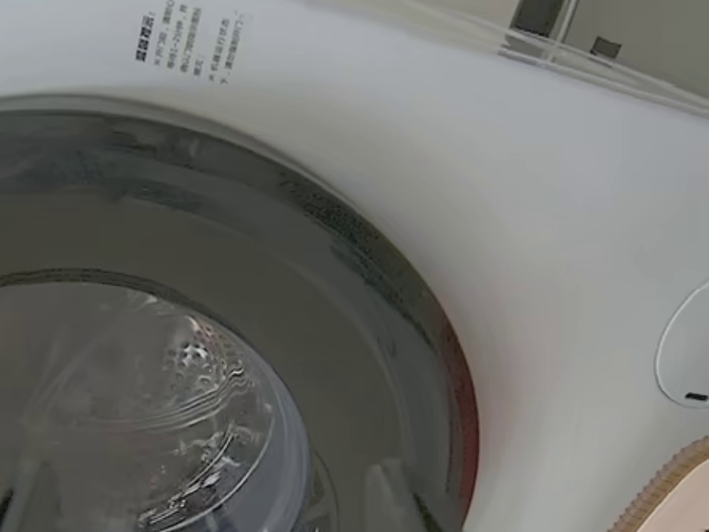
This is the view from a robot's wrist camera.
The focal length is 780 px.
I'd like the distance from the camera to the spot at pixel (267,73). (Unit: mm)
Around 392 mm
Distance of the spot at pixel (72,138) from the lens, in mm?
Around 339 mm
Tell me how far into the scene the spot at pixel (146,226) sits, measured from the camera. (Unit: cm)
Around 37.1 cm
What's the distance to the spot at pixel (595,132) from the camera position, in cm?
Around 44.5 cm
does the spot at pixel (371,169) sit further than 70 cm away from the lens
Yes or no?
No
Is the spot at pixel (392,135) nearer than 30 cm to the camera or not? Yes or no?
No
